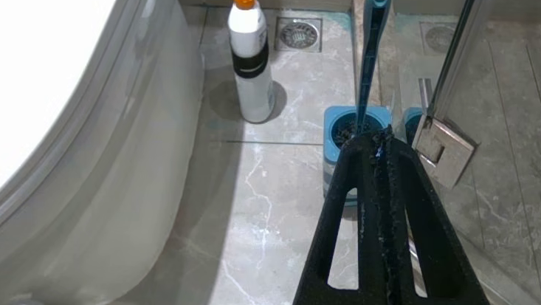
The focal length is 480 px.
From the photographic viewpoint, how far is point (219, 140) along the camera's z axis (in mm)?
842

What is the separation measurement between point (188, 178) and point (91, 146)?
1.248ft

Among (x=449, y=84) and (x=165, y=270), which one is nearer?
(x=449, y=84)

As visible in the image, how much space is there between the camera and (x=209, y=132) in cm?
85.0

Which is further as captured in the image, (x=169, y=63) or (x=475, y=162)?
(x=169, y=63)

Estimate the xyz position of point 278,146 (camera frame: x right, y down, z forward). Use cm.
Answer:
(1.6, -1.1, 83.4)

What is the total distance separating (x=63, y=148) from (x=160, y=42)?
0.623ft

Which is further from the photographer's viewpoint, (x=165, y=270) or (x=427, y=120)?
(x=165, y=270)

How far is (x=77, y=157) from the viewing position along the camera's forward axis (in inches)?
16.18

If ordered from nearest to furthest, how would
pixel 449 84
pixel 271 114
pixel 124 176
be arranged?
1. pixel 449 84
2. pixel 124 176
3. pixel 271 114

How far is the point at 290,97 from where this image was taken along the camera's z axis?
888 mm

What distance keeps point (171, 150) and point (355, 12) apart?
45.2cm

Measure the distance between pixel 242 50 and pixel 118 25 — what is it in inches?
10.80

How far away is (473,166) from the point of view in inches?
18.50

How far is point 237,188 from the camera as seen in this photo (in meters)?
0.794

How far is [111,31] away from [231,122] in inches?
16.38

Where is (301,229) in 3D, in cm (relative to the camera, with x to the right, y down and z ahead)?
(5.0, 12.2, 75.4)

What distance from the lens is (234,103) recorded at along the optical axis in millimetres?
884

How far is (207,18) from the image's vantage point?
0.997m

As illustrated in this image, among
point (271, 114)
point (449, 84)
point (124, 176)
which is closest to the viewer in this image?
point (449, 84)

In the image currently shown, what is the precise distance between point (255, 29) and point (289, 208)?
0.929ft

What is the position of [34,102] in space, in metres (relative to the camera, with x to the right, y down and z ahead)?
(-0.187, -0.040, 0.404)

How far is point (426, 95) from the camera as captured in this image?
19.48 inches
